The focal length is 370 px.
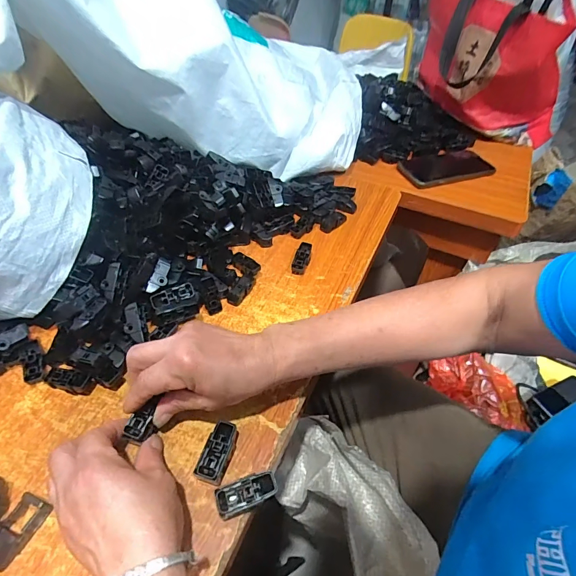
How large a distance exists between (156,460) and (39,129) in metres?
0.374

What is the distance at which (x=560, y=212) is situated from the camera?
2.494ft

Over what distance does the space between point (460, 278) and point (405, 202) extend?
32.2 cm

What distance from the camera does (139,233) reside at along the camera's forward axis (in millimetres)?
449

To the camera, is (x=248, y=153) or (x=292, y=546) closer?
(x=248, y=153)

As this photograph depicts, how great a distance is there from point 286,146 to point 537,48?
48.3 centimetres

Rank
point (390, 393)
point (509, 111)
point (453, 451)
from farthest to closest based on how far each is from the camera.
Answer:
1. point (509, 111)
2. point (390, 393)
3. point (453, 451)

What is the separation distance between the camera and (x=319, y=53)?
0.760 metres

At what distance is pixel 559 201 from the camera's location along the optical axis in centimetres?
74.3

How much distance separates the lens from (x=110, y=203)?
436 millimetres

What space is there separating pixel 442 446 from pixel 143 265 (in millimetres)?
417

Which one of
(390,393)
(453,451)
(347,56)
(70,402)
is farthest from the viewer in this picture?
(347,56)

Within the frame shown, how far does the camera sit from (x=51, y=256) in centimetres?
38.2

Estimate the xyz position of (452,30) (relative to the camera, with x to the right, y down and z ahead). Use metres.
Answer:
(0.311, -0.484, 0.703)

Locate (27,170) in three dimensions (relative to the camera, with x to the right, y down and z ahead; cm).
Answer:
(-24.9, -11.3, 36.4)

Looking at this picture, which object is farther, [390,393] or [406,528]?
[390,393]

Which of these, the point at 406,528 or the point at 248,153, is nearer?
the point at 406,528

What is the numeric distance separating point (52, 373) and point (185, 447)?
15.7cm

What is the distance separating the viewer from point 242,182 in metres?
0.534

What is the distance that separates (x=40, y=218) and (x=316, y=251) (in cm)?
32.5

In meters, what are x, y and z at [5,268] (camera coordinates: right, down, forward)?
(-0.266, -0.018, 0.356)

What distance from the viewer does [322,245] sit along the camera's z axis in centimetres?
54.0

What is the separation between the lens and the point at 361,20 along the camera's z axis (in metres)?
1.485
